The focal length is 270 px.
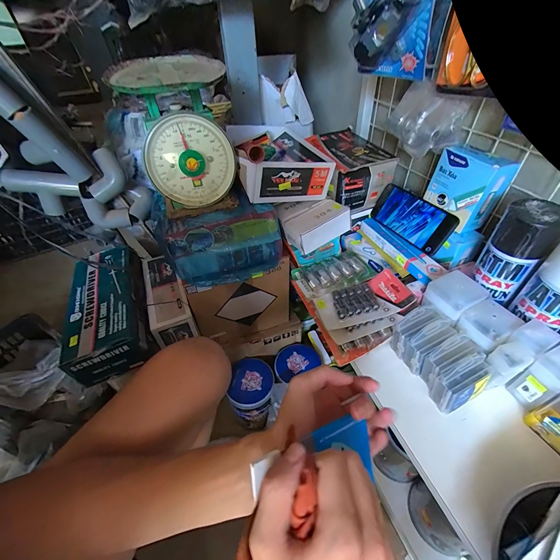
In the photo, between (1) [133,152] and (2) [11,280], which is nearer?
(1) [133,152]

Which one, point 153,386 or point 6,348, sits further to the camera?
point 6,348

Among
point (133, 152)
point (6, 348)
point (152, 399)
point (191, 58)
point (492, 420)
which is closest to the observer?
point (152, 399)

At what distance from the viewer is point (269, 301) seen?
1.995ft

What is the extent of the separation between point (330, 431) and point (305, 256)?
34.0cm

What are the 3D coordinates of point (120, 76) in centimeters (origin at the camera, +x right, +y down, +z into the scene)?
(-24.9, -31.9, 43.0)

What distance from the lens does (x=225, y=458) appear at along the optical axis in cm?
23.7

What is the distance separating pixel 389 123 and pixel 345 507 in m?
0.560

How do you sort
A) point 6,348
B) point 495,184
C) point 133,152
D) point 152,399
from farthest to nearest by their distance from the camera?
1. point 6,348
2. point 133,152
3. point 495,184
4. point 152,399

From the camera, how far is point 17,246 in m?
1.305

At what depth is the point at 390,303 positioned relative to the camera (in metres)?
0.440

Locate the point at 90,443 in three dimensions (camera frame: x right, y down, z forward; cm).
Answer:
(-19.5, 16.8, 28.3)

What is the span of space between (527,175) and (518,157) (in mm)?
38

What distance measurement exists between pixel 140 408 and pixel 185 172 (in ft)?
1.143

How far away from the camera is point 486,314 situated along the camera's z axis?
0.377 m

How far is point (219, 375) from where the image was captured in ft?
1.059

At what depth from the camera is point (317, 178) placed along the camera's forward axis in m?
0.500

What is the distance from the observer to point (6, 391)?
610 millimetres

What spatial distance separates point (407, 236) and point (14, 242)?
1.684 m

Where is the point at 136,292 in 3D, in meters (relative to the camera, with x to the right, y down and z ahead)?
(-0.287, 0.026, 0.547)

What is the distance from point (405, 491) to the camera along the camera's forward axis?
1.821ft

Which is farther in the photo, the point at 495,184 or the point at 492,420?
the point at 495,184

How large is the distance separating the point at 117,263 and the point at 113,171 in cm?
19.1
